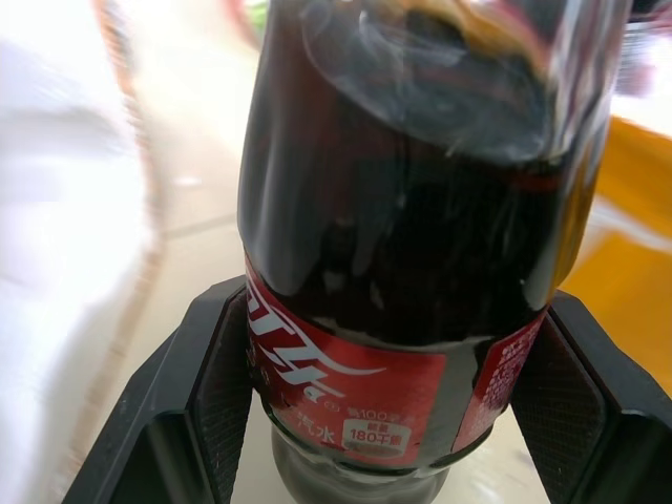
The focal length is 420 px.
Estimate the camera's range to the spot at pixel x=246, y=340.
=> 7.7 cm
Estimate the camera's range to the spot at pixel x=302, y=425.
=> 6.8 cm
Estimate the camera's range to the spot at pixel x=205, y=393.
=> 6.0 cm
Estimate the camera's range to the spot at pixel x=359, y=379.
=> 5.8 cm
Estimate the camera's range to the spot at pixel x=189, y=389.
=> 5.9 cm
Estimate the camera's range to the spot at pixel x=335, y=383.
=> 6.0 cm
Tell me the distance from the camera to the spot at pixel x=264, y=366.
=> 6.9 cm
